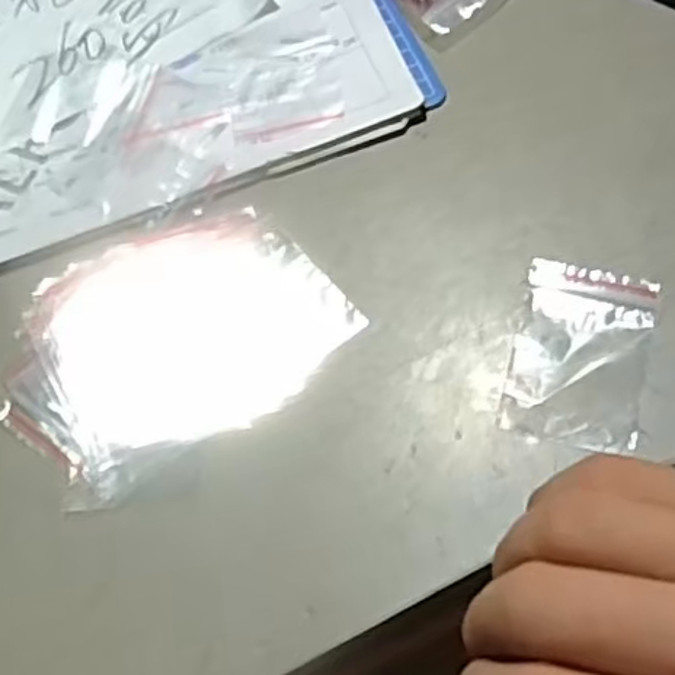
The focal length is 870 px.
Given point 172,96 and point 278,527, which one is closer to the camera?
point 278,527

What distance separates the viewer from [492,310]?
0.328m

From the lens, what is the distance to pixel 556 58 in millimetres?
379

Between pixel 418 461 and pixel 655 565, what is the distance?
0.121m

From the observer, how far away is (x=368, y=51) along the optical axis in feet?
1.292

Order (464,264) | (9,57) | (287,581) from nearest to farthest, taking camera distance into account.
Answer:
(287,581) → (464,264) → (9,57)

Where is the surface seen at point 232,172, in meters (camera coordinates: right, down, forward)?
(-0.044, -0.071, 0.370)

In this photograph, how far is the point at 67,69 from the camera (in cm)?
41.9

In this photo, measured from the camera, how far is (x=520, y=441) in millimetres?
304

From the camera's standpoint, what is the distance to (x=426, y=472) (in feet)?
0.994

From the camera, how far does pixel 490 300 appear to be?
33.0cm

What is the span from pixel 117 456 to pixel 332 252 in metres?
0.112

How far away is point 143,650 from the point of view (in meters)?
0.297

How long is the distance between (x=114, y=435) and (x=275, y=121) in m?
0.152

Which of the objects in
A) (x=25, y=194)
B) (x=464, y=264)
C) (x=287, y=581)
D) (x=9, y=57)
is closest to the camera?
(x=287, y=581)

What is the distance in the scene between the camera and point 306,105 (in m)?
0.385

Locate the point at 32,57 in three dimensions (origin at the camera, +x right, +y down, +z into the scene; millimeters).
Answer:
(-146, -136, 426)

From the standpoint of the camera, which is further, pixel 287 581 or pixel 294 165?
pixel 294 165

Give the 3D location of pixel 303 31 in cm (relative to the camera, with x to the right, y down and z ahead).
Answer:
(-1.5, -14.6, 40.7)

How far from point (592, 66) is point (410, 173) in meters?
0.098

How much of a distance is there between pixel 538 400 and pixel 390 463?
5.8cm

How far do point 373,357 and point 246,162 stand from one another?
0.353ft
